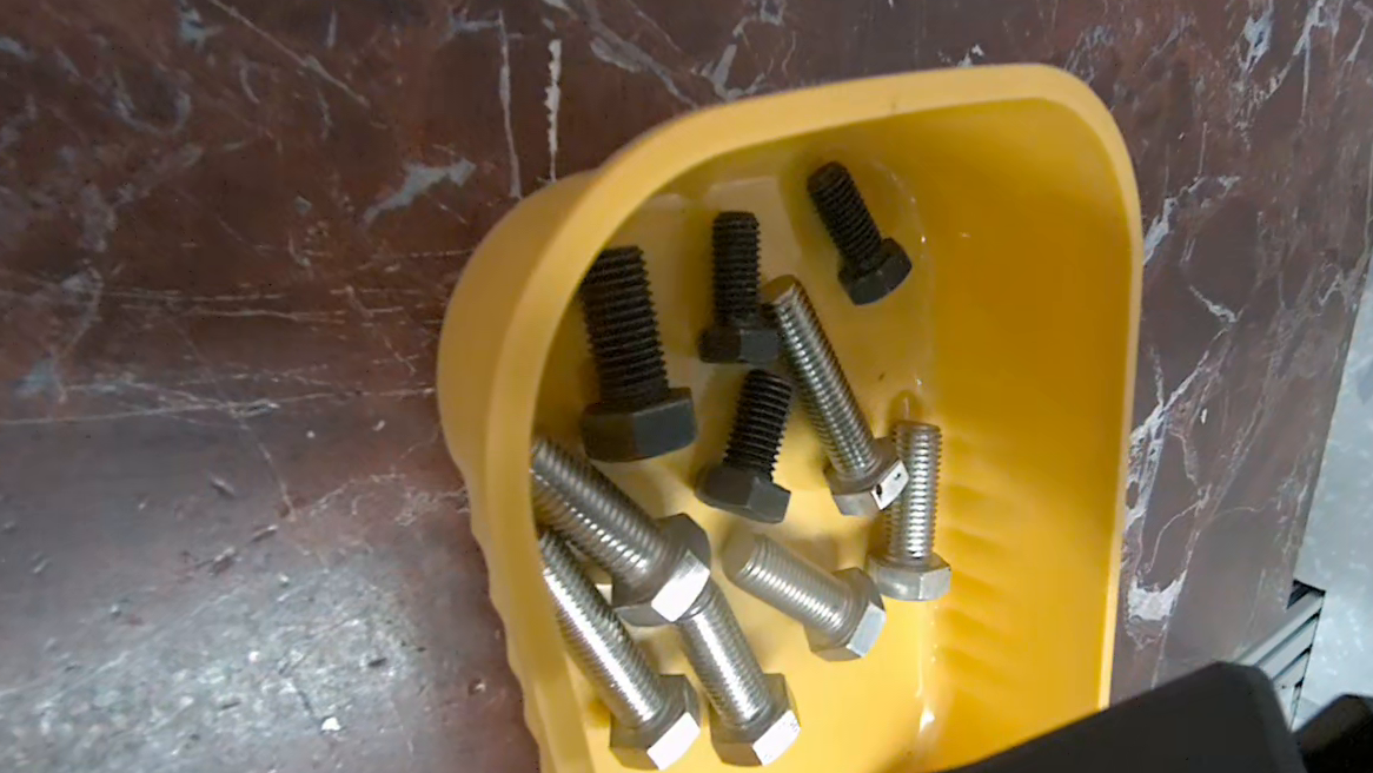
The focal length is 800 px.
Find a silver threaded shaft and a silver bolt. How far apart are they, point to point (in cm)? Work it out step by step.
Silver threaded shaft: at (909, 523), depth ≈ 24.3 cm
Silver bolt: at (862, 460), depth ≈ 22.2 cm
Difference across the image ≈ 2.4 cm
Depth difference = 24.3 - 22.2 = 2.1 cm
Total distance = √(difference across the image² + depth difference²) = √(2.4² + 2.1²) = 3.2 cm
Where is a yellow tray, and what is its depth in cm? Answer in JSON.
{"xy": [988, 150], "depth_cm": 18.7}
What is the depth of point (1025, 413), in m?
0.23
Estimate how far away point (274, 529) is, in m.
0.15
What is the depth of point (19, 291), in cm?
11.8
